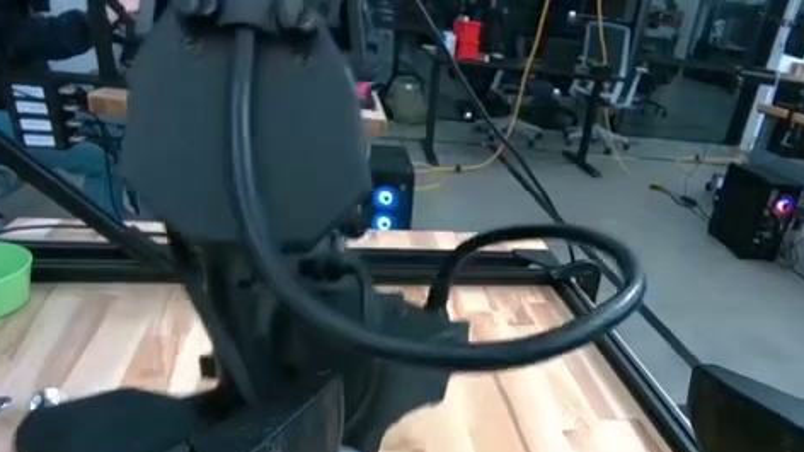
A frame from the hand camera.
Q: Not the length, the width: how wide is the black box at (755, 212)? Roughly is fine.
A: 0.5 m.
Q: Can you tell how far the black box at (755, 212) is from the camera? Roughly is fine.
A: 3.3 m.
